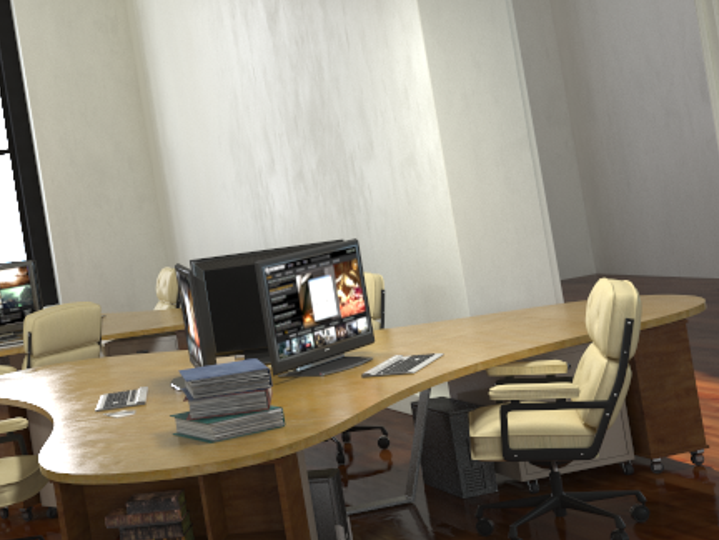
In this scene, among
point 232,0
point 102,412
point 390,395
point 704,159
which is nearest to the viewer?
point 390,395

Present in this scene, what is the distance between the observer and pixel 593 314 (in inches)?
251

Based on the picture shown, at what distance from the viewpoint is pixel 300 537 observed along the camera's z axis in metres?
5.41

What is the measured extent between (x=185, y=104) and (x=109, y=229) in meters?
2.07

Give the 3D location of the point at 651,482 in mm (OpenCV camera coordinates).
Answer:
(1283, 956, 7267)

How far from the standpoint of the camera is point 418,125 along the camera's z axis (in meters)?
8.98

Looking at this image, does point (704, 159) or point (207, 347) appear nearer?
point (207, 347)

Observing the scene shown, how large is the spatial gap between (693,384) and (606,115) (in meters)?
9.06

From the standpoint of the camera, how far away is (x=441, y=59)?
28.7ft

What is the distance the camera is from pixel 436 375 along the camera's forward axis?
6330 mm

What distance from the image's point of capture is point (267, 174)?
11743 mm

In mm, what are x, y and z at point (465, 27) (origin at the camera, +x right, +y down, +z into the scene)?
(592, -1402, 8807)

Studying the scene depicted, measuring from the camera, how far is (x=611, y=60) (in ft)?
52.2

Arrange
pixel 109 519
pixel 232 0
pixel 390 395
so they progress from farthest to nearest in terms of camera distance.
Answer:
pixel 232 0, pixel 390 395, pixel 109 519

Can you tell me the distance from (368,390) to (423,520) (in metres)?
1.10

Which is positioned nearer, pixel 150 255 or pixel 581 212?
pixel 150 255

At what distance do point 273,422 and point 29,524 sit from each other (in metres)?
2.85

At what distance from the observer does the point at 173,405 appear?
21.1 ft

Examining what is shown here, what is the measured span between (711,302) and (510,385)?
295 inches

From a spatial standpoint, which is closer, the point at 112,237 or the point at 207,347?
the point at 207,347

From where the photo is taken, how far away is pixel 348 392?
6.19m

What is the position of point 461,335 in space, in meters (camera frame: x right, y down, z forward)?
(0.47, 0.31, 7.49)

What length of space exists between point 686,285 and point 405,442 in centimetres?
649
